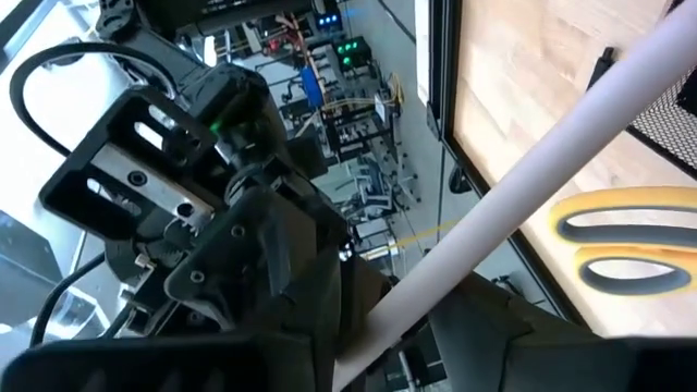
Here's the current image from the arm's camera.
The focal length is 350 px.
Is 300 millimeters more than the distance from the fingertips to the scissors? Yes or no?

yes

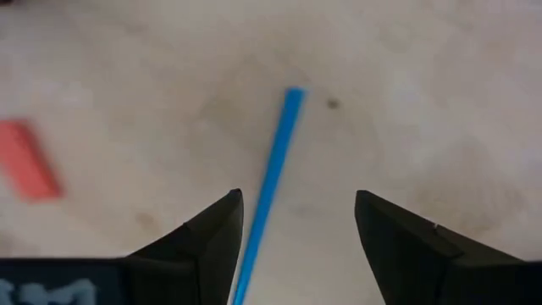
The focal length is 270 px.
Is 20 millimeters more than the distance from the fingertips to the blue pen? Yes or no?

no

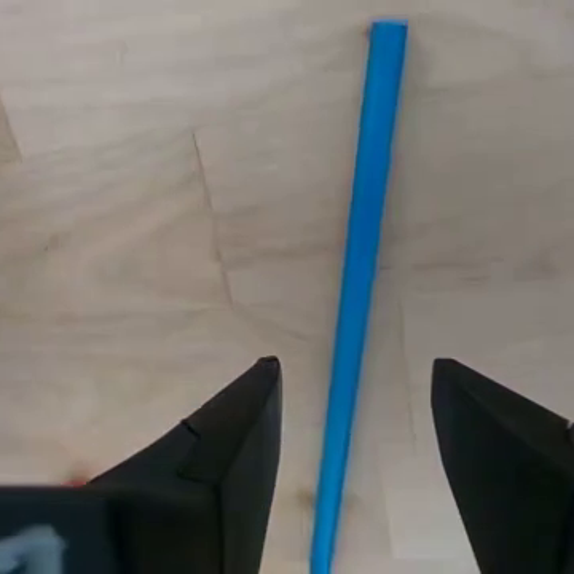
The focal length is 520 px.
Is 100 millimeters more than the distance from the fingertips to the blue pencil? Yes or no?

yes

